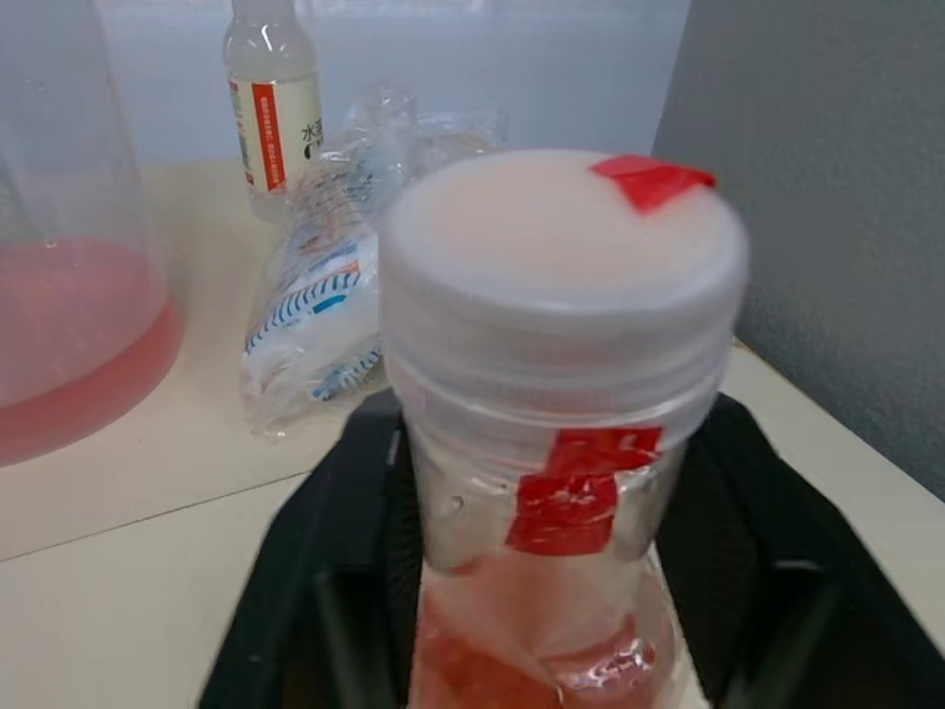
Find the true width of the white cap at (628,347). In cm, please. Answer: 3.6 centimeters
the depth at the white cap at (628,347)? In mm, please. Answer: 54 millimeters
